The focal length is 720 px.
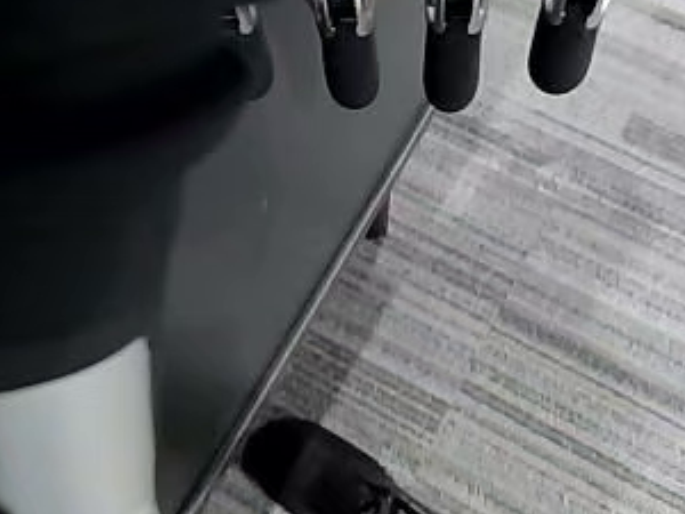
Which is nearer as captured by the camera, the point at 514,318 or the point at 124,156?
the point at 124,156

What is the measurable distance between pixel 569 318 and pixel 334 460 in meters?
0.216

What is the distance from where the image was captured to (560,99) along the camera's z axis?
0.623m

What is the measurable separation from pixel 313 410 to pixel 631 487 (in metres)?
0.248

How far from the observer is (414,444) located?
0.554 m

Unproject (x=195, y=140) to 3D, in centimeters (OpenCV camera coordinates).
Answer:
(-1.3, -1.0, 6.5)

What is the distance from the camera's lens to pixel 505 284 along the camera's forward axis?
1.900 ft

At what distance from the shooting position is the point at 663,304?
22.01 inches

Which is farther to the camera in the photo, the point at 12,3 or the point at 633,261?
the point at 633,261

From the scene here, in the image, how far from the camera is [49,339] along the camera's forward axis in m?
0.067

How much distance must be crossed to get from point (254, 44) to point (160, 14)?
1.1 cm

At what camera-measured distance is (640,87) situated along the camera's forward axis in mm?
618

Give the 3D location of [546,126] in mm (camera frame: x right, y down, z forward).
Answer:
(178, -113, 616)

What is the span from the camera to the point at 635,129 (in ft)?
1.991

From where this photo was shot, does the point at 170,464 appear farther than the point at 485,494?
No

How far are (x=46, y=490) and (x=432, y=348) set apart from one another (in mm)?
509

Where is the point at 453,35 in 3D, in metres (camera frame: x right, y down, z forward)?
(0.027, -0.054, 0.175)

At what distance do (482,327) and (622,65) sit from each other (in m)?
0.271

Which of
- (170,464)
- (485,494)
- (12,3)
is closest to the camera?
(12,3)

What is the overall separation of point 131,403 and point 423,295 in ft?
1.688

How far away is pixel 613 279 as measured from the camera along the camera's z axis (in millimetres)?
570

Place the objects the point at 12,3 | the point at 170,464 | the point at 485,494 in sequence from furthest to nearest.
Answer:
the point at 485,494, the point at 170,464, the point at 12,3

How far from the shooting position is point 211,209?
8.65 inches
